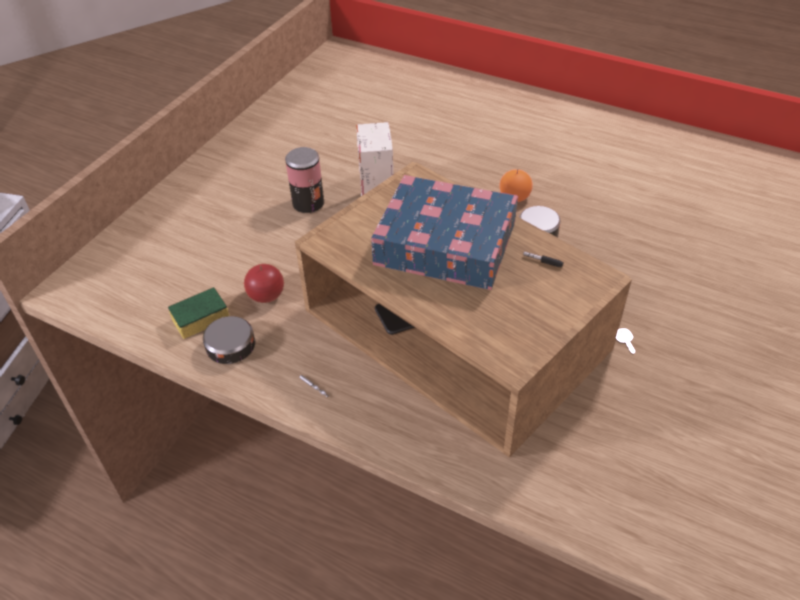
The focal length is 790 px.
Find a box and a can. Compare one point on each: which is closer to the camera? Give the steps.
Box: pixel (445, 231), depth ≈ 121.8 cm
Can: pixel (305, 180), depth ≈ 153.9 cm
Depths: 121.8 < 153.9
Closer: box
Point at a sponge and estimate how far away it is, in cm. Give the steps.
Position in the image: (198, 312)
Edges: (174, 323), (223, 301)
Span in pixels = √((223 − 174)² + (323 − 301)²) = 54 px
Actual span ≈ 9.0 cm
Depth = focal length × actual span / span in pixels = 790 × 9.0 / 54 = 131.7 cm
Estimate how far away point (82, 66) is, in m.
3.438
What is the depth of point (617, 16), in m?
3.632
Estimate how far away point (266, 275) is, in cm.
139.2
